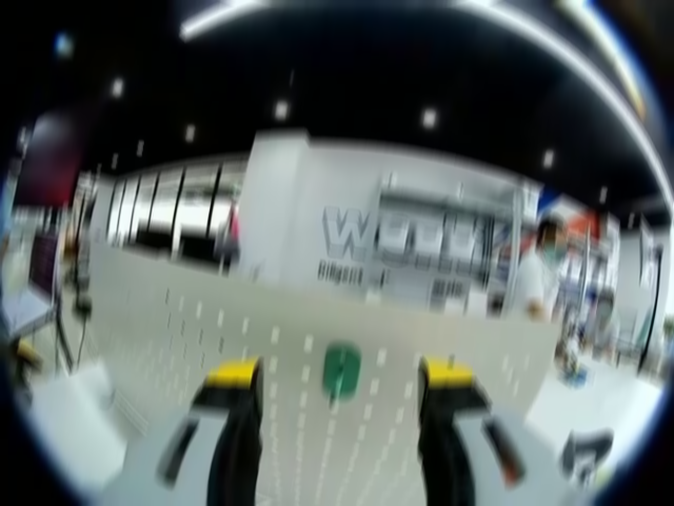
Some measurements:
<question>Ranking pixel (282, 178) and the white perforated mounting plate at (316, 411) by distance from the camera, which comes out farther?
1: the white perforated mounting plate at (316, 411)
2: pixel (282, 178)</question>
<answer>2</answer>
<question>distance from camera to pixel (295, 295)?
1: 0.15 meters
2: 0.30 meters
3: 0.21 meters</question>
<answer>1</answer>
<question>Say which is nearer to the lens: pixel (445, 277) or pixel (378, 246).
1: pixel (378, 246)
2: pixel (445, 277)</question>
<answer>1</answer>
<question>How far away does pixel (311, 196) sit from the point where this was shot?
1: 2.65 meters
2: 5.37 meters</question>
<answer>1</answer>
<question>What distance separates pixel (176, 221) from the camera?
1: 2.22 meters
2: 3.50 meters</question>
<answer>2</answer>
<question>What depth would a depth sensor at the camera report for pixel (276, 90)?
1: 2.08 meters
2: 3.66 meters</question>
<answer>1</answer>
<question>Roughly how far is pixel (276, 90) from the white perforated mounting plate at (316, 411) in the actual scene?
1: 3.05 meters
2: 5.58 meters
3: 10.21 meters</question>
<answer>1</answer>
